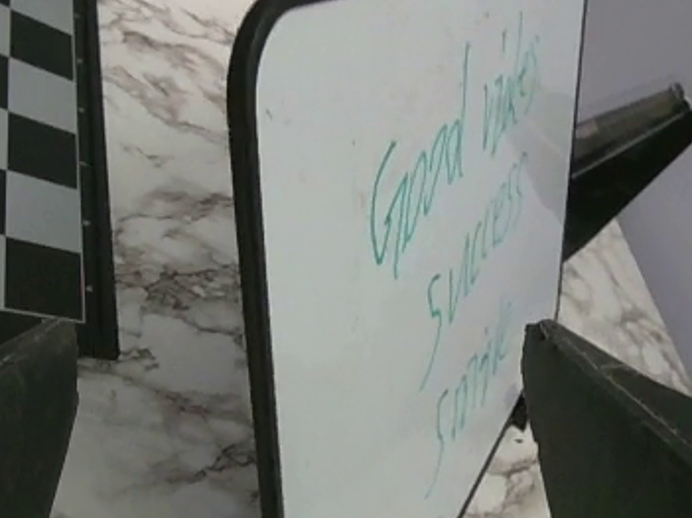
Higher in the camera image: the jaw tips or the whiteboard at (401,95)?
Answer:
The whiteboard at (401,95).
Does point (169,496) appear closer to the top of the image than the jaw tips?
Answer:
No.
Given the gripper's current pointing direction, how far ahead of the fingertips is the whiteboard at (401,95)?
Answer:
12.3 centimeters.
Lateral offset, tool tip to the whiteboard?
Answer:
2.9 centimeters to the right.
